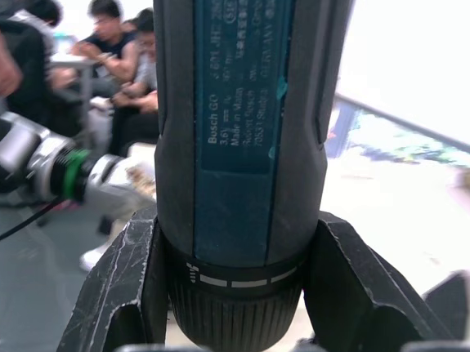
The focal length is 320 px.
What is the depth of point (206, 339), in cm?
8.4
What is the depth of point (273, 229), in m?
0.066
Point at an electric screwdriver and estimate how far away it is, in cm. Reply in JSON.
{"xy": [248, 52], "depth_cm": 5.6}
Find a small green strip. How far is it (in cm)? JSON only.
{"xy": [76, 157], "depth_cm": 31.7}
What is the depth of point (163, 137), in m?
0.066
